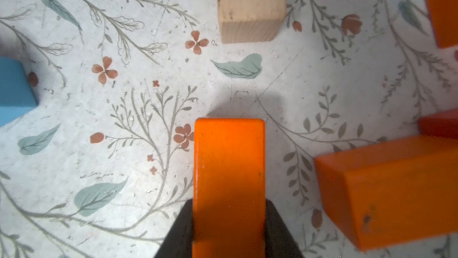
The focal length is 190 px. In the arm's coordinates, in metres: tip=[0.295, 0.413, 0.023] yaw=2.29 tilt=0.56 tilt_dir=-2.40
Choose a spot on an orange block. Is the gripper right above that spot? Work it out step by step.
Orange block: at (229, 171)
Where the gripper would land: (231, 212)
Offset right in the picture ~ -0.001 m
Offset up in the picture ~ 0.022 m
Picture right, in the arm's axes = (cos(yaw), sin(yaw)) = (cos(2.29), sin(2.29)) = (-0.659, 0.752)
Picture up, in the arm's axes = (-sin(yaw), cos(yaw)) = (-0.752, -0.659)
Move = offset right * picture right + offset up * picture up = -0.001 * (-0.659, 0.752) + 0.022 * (-0.752, -0.659) = (-0.016, -0.015) m
Target = tip + move = (0.295, 0.413) + (-0.016, -0.015) = (0.279, 0.398) m
Length of the move = sqrt((-0.016)**2 + (-0.015)**2) = 0.022 m
Lined up (within 0.02 m)? 0.022 >= 0.02, so no
